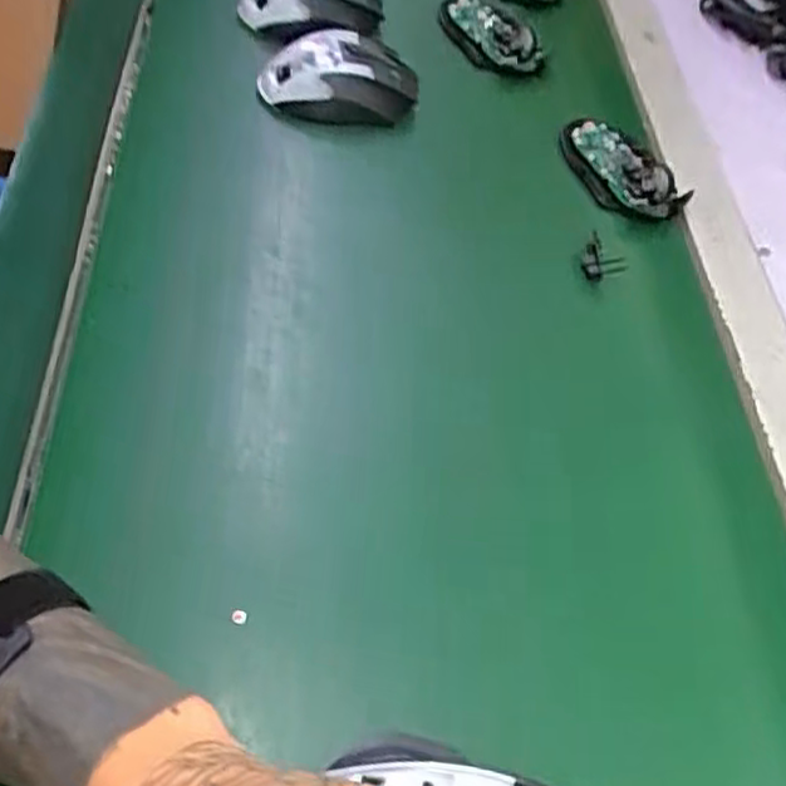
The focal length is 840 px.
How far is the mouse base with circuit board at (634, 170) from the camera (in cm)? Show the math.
Edge pixels: (562, 129), (675, 216)
True size ≈ 10.9 cm
Size in the image = √((675 - 562)² + (216 - 129)²) = 143 px
Depth = focal length × true size / size in the image = 840 × 10.9 / 143 = 64.0 cm
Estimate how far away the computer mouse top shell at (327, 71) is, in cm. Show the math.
Edge pixels: (260, 71), (419, 89)
True size ≈ 11.8 cm
Size in the image = √((419 - 260)² + (89 - 71)²) = 160 px
Depth = focal length × true size / size in the image = 840 × 11.8 / 160 = 62.0 cm
